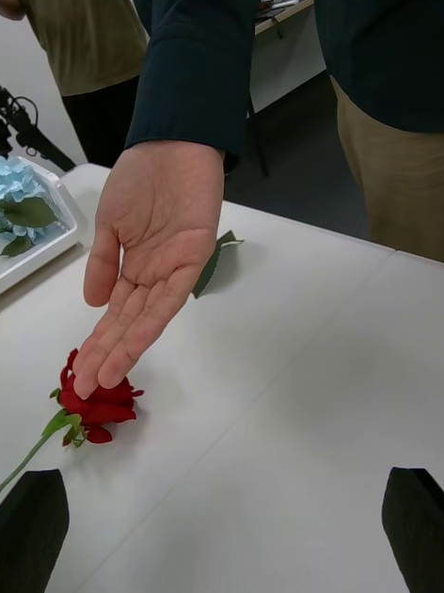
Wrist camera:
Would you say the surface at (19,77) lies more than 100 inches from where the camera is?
No.
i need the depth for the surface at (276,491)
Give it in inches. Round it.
Depth: 11 inches.
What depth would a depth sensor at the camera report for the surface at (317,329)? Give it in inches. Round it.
About 15 inches.
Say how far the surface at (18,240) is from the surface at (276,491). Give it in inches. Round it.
Somewhere around 25 inches.
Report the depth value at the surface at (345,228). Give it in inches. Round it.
Maybe 66 inches.
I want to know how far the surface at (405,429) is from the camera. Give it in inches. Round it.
The depth is 11 inches.
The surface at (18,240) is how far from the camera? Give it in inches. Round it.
Looks like 27 inches.
